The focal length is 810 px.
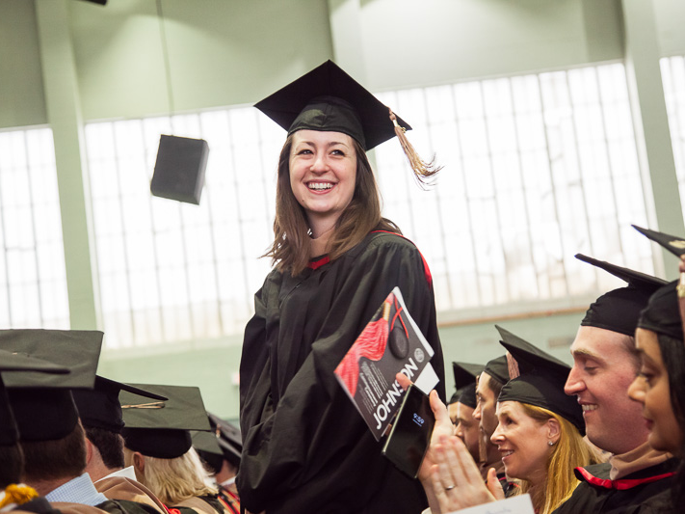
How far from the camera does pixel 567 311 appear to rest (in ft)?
34.4

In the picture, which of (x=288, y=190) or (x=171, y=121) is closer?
(x=288, y=190)

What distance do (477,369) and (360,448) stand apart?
3.30 metres

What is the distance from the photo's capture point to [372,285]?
2.46 m

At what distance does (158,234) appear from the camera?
35.0 ft

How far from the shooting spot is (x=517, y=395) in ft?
11.0

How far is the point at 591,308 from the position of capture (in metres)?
2.56

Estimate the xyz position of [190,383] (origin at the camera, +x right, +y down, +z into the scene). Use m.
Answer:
(-1.97, 1.63, 10.39)

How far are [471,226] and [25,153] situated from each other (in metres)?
5.99

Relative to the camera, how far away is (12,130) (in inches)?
419

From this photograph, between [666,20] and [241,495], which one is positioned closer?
[241,495]

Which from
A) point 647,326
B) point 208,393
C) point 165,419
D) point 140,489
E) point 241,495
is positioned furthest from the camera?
point 208,393

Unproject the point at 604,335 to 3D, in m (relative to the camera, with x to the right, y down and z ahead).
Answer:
(0.80, 0.24, 2.46)

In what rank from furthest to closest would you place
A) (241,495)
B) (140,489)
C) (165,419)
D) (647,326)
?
1. (165,419)
2. (140,489)
3. (241,495)
4. (647,326)

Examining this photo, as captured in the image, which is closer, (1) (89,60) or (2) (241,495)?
(2) (241,495)

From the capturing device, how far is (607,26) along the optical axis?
11.0 m

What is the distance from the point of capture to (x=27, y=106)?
10.6 m

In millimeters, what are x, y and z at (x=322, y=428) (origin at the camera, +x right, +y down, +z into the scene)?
(-57, 485, 2277)

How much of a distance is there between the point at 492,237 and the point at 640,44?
3195 millimetres

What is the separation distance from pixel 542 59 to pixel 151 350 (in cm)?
654

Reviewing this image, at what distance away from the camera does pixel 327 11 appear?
11.1 m

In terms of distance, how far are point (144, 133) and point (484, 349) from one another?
5344 mm

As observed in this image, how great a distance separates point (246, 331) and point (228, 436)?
4488 millimetres
